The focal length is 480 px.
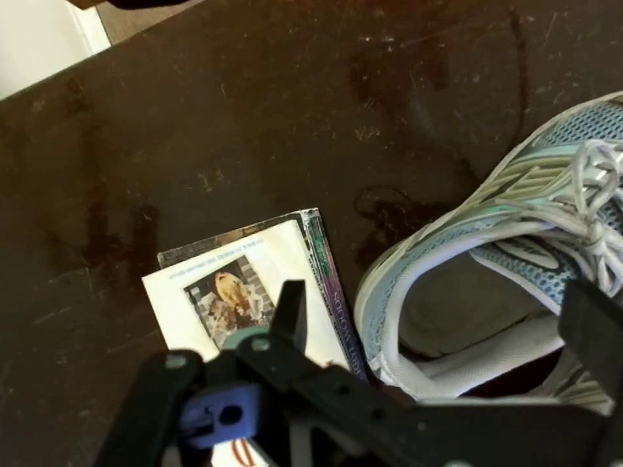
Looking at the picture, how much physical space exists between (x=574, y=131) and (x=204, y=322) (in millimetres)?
245

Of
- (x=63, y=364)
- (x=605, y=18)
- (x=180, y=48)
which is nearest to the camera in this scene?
(x=605, y=18)

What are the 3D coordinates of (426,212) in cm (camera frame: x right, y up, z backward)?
(8.1, 1.5, -32.8)

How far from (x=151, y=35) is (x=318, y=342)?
9.98 inches

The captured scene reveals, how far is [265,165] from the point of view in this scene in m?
0.348

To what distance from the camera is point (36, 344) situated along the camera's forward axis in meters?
0.391

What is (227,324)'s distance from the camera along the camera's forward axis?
308mm

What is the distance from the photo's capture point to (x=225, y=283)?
1.007ft

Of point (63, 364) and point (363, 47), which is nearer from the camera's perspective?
point (363, 47)

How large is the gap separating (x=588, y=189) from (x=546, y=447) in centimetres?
16.9

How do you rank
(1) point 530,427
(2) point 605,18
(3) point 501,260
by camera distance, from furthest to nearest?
(2) point 605,18 > (3) point 501,260 > (1) point 530,427

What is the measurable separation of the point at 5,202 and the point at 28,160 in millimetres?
38

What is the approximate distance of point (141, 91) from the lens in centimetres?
36.4

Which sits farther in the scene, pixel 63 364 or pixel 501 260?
pixel 63 364

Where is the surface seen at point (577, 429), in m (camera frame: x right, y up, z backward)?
(0.049, -0.037, -0.085)

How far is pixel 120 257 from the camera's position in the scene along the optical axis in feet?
1.224

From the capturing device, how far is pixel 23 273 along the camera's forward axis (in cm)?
39.0

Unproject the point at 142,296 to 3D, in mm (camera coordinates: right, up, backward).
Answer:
(-127, -48, -371)

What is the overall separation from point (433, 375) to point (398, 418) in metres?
0.188

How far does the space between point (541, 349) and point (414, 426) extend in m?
0.200

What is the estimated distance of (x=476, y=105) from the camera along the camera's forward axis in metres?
0.319

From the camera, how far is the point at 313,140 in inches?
13.41

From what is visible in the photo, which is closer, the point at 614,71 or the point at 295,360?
the point at 295,360
